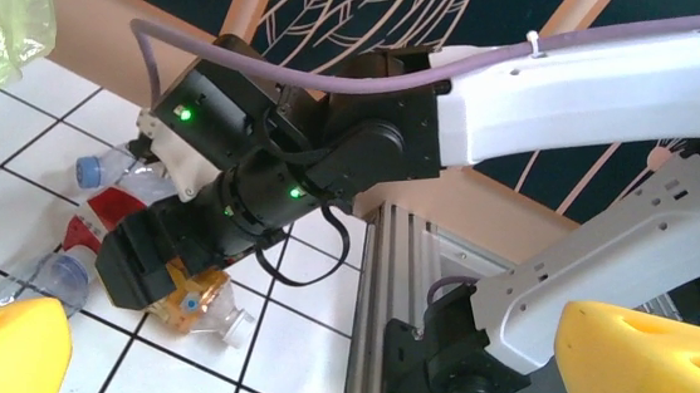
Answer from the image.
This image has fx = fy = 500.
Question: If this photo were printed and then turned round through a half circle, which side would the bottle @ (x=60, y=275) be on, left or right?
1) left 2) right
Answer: 2

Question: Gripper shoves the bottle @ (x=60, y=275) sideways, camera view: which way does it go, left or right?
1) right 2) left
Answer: 2

